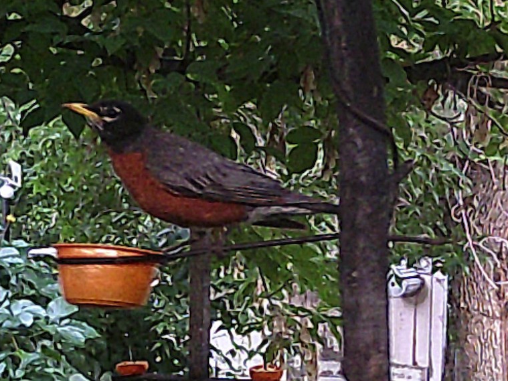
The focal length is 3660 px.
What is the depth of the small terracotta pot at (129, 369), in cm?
276.2
